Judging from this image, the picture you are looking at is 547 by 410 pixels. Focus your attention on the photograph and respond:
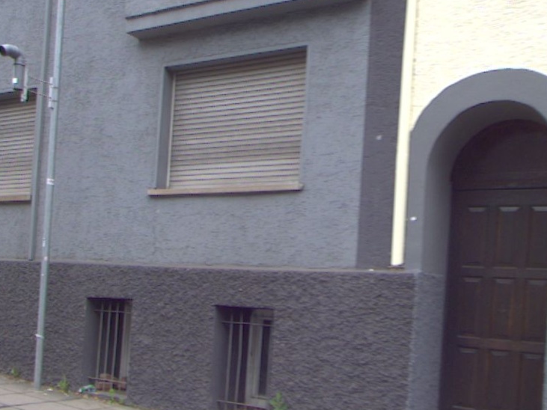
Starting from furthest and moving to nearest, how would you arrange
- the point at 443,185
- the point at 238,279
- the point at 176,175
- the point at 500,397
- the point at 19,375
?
the point at 19,375, the point at 176,175, the point at 238,279, the point at 443,185, the point at 500,397

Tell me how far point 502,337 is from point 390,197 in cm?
152

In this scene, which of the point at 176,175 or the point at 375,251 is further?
the point at 176,175

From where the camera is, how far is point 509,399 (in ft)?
20.2

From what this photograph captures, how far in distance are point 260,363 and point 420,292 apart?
1.88 meters

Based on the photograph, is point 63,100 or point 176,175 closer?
point 176,175

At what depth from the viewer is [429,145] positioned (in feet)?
20.6

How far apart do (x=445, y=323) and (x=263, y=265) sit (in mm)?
1775

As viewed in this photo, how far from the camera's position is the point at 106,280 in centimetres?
800

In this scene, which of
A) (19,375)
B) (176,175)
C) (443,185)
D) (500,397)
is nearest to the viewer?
(500,397)

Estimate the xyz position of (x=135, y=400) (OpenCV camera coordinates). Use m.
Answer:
(-1.44, 1.96, 7.55)

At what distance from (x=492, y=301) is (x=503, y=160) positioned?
118 cm

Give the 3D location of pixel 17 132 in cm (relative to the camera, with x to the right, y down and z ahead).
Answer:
(-320, -85, 957)

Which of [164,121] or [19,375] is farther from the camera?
[19,375]

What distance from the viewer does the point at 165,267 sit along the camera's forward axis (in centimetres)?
770

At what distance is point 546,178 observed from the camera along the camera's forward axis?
620 centimetres

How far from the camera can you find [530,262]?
6.22 metres

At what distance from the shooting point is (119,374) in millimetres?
8501

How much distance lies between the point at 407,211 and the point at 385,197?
0.24m

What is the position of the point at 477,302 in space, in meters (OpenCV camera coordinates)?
(1.80, 0.82, 6.40)

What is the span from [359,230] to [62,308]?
3.74 m

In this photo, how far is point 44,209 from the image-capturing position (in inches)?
348

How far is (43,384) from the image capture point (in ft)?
27.1
